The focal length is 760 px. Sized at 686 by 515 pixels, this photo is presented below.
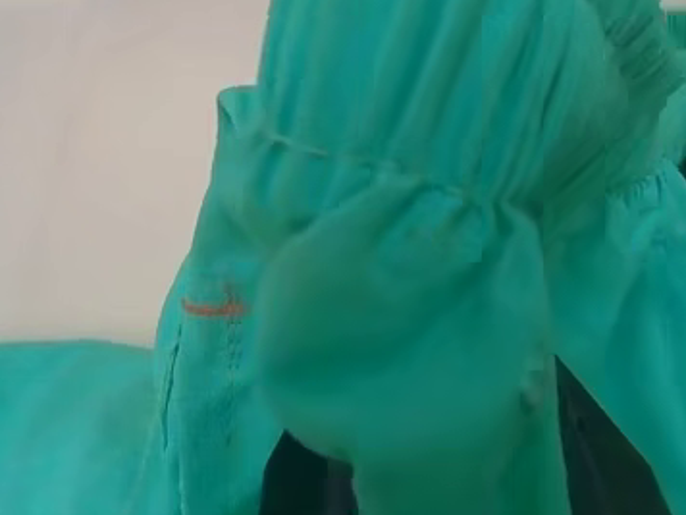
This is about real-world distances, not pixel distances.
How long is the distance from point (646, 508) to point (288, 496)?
0.099 ft

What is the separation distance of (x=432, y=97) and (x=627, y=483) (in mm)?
37

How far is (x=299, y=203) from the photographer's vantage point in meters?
0.07

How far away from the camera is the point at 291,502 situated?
0.06m

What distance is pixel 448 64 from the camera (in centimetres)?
6.6

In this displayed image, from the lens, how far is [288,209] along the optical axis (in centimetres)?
6.7

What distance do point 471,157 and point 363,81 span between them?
0.01m

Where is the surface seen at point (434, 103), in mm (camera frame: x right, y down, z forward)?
(8, -13, 66)

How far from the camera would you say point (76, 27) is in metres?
0.46

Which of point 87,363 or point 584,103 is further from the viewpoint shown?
point 87,363

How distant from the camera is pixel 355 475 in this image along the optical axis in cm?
6.2

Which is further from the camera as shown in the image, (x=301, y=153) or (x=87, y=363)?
(x=87, y=363)

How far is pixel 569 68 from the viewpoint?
0.07m

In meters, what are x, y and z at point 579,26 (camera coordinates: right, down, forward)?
(0.022, -0.022, 0.071)

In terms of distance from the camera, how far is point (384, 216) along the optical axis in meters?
0.06

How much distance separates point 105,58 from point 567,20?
0.40m

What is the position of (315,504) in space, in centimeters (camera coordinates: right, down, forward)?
(-0.2, 2.0, 6.3)

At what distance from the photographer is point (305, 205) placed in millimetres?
66

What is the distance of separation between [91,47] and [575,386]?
423 mm
